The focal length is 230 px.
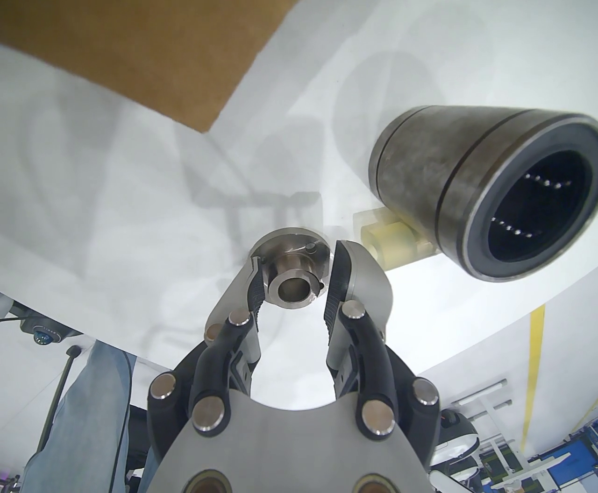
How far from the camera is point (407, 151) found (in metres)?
0.096

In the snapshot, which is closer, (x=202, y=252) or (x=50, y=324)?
(x=202, y=252)

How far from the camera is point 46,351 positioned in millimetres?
869

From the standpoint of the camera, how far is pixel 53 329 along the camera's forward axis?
45.6 cm

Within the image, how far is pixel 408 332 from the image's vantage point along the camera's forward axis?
0.677 feet

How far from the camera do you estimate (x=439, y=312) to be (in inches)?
7.73

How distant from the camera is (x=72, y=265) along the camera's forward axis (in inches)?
5.50

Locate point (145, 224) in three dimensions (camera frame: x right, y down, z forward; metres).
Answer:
(-0.088, -0.014, 0.131)

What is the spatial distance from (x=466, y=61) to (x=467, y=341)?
0.237 meters

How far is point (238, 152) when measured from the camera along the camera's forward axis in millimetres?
115

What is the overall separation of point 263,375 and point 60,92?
242 mm

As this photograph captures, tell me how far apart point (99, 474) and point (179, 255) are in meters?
0.499

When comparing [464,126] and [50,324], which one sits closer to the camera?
[464,126]

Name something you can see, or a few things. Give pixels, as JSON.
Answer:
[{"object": "linear bearing", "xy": [467, 186]}, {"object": "small flanged metal bushing", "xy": [292, 282]}]

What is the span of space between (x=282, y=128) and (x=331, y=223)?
0.061 m

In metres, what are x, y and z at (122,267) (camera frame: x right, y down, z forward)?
(-0.112, 0.012, 0.144)

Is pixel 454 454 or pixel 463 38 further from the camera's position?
pixel 454 454

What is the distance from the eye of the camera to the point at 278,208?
13.3cm
